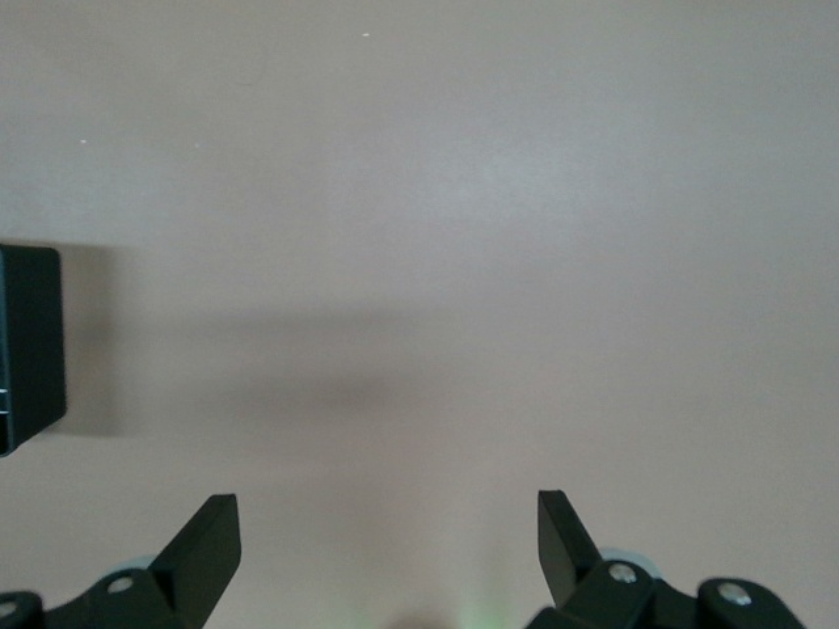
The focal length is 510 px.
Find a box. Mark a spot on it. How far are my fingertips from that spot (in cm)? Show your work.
Where the fingertips would meet: at (389, 501), depth ≈ 16.4 cm
Box: at (28, 342), depth ≈ 57.1 cm
Ahead = object depth - fingertip depth = 57.1 - 16.4 = 40.7 cm
Right of the fingertips ≈ -43.8 cm
Down from the fingertips ≈ -3.0 cm
Total distance = √(ahead² + right² + down²) = √(40.7² + (-43.8)² + (-3.0)²) = 59.9 cm
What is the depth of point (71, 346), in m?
0.652
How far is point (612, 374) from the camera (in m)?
0.649
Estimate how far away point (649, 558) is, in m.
0.687
